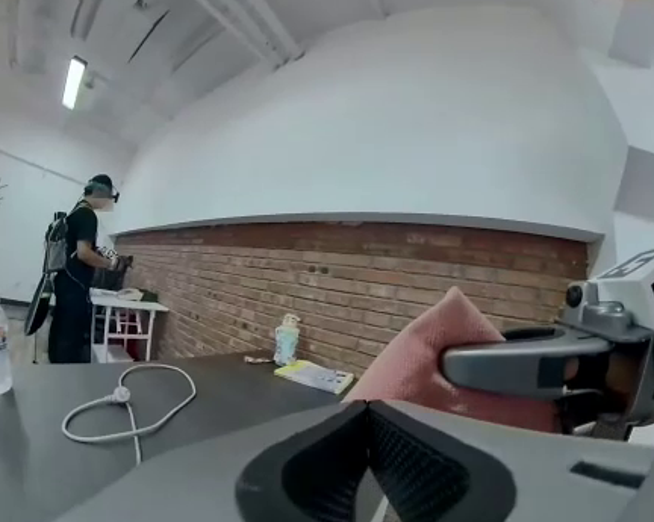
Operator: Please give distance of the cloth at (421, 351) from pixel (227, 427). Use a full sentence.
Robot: In the real scene, the cloth at (421, 351) and pixel (227, 427) are separated by 50.0 centimeters, point to point.
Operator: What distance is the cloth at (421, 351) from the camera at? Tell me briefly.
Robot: The cloth at (421, 351) is at a depth of 13.3 centimeters.
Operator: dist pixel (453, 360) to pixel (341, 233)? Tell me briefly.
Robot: distance from pixel (453, 360) to pixel (341, 233) is roughly 97.6 centimeters
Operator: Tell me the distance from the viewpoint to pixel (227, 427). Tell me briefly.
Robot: Pixel (227, 427) has a depth from the camera of 41.4 centimeters.
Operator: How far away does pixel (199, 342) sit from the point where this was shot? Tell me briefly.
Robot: The depth at pixel (199, 342) is 148.3 centimeters.
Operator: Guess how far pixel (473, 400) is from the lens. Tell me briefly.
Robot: Pixel (473, 400) appears at a camera distance of 10.9 centimeters.
